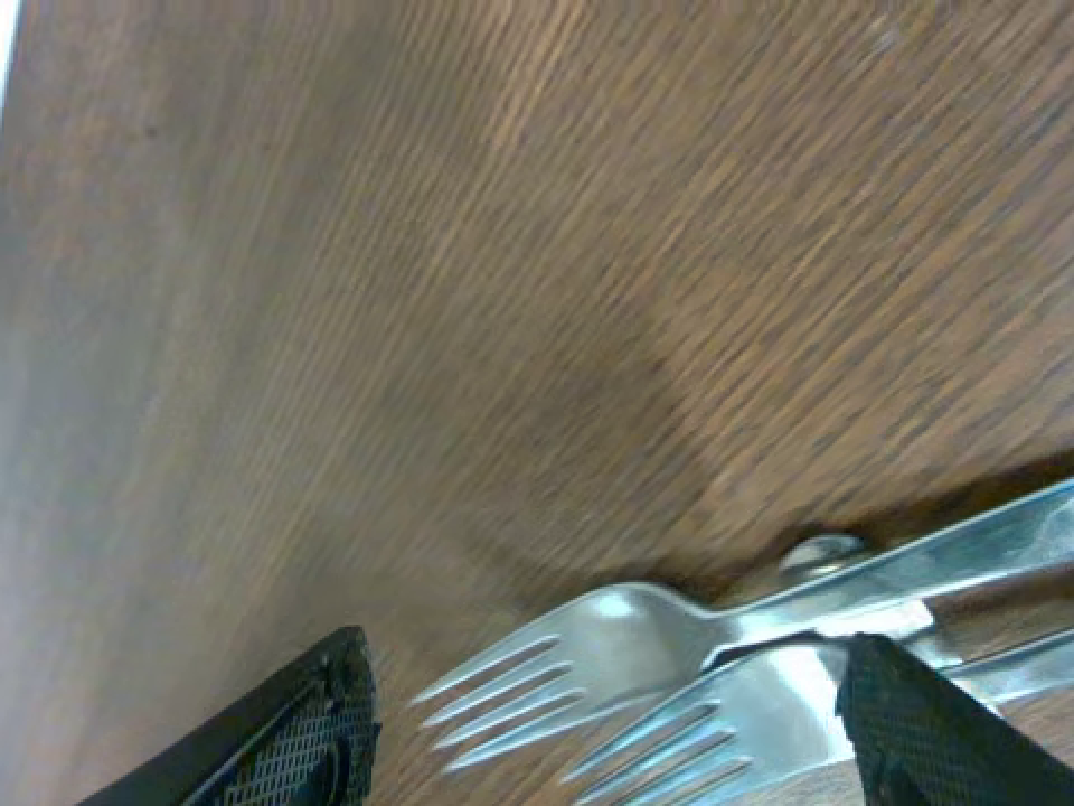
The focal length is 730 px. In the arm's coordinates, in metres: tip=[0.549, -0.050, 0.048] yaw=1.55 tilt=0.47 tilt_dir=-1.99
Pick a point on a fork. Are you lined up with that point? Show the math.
Fork: pixel (625, 645)
Spot straight below the gripper: (723, 520)
Offset right in the picture ≈ -0.021 m
Offset up in the picture ≈ -0.033 m
Picture right, in the arm's axes = (cos(yaw), sin(yaw)) = (cos(1.55), sin(1.55)) = (0.021, 1.000)
Picture up, in the arm's axes = (-sin(yaw), cos(yaw)) = (-1.000, 0.021)
Move = offset right · picture right + offset up · picture up = -0.021 · (0.021, 1.000) + (-0.033) · (-1.000, 0.021) = (0.033, -0.022) m
New position = tip + move = (0.549, -0.050) + (0.033, -0.022) = (0.582, -0.072) m
Length of the move = √(0.033² + (-0.022)²) = 0.040 m
Lined up (within 0.02 m)? 0.040 ≥ 0.02, so no
